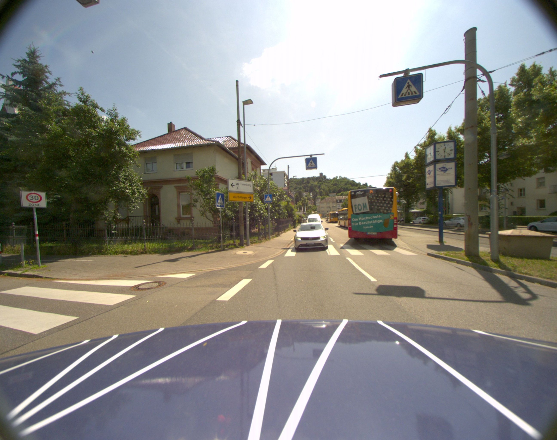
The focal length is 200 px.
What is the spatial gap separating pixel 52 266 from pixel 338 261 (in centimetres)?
1166

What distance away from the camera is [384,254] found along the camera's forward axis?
8.85 metres

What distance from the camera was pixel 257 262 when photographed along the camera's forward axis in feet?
28.2

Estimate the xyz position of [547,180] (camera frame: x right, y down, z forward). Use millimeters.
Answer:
(34964, -5415, 25523)

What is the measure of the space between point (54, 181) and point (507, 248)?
1929cm

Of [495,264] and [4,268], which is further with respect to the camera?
[4,268]

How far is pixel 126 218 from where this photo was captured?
55.4 feet

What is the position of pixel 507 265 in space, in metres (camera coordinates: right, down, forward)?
(6.82, 1.28, 5.85)

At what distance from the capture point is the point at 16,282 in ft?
21.4

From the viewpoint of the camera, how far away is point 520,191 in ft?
99.7

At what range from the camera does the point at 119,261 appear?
8664 mm

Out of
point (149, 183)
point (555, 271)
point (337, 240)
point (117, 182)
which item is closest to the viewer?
point (555, 271)

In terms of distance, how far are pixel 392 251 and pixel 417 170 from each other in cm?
3028

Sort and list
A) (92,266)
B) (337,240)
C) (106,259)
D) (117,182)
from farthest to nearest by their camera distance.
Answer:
(337,240)
(117,182)
(106,259)
(92,266)

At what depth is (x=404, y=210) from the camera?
4143cm

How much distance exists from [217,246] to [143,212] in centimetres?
976

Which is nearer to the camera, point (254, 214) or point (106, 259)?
point (106, 259)

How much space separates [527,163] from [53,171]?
3698 centimetres

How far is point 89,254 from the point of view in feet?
32.4

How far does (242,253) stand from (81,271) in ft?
20.2

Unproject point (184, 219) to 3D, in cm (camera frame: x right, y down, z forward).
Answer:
(-752, -20, 1549)

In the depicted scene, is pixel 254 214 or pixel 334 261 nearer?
pixel 334 261

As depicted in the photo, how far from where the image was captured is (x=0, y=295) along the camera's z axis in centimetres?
517
